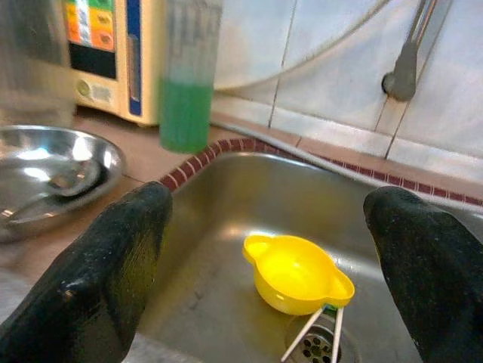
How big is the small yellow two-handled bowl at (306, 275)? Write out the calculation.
Actual span ≈ 11.4 cm
Edges: (253, 274), (348, 277)
Span in pixels = √((348 - 253)² + (277 - 274)²) = 95 px
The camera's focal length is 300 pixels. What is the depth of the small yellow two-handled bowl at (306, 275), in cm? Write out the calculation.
Distance from the camera = focal length × actual span / span in pixels = 300 × 11.4 / 95 = 36.0 cm
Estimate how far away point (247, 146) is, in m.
0.422
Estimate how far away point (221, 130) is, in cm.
44.7
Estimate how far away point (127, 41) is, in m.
0.326
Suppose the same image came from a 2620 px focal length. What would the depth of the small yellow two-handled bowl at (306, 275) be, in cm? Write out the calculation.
Distance from the camera = focal length × actual span / span in pixels = 2620 × 11.4 / 95 = 314.4 cm
